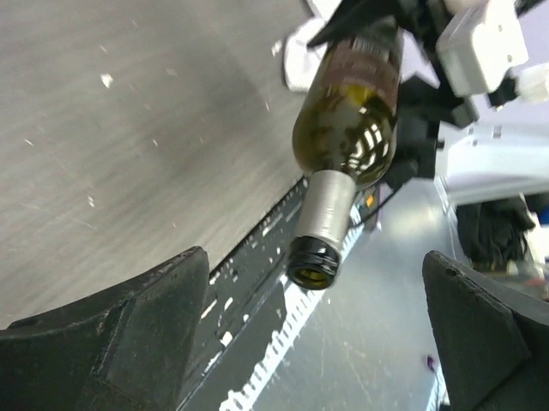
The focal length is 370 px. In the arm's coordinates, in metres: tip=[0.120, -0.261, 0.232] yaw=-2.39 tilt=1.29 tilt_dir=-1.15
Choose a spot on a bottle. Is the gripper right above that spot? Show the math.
Bottle: pixel (343, 133)
Spot straight below the gripper: (104, 278)
Offset right in the picture ≈ 0.059 m
Offset up in the picture ≈ 0.085 m
Picture right, in the arm's axes = (cos(yaw), sin(yaw)) = (cos(-2.39), sin(-2.39)) = (-0.731, -0.683)
Picture up, in the arm's axes = (-sin(yaw), cos(yaw)) = (0.683, -0.731)
Move = offset right · picture right + offset up · picture up = 0.059 · (-0.731, -0.683) + 0.085 · (0.683, -0.731) = (0.015, -0.102) m
Goal = tip + move = (0.120, -0.261) + (0.015, -0.102) = (0.135, -0.363) m
Length of the move = √(0.015² + (-0.102)²) = 0.103 m
Lined up (within 0.02 m)? 0.103 ≥ 0.02, so no
